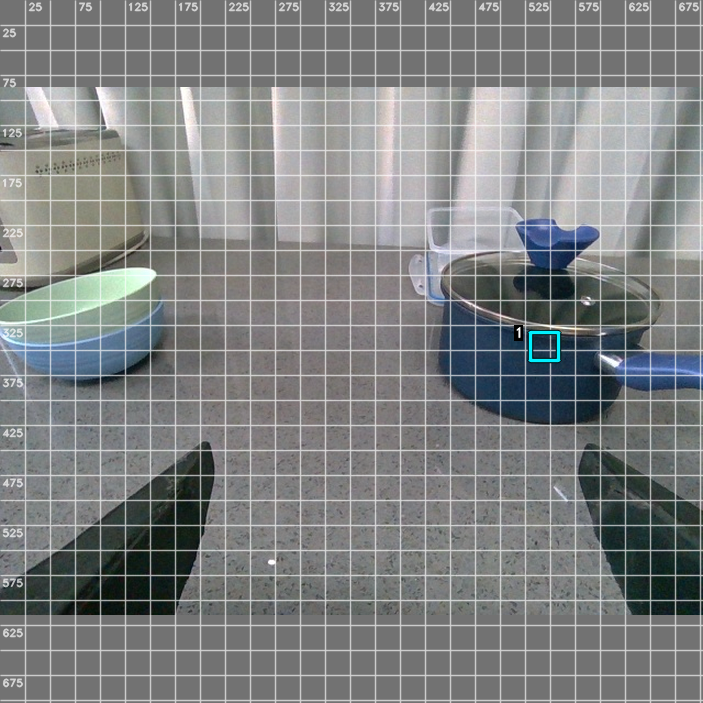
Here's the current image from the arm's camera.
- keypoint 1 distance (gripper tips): 250 millimetres
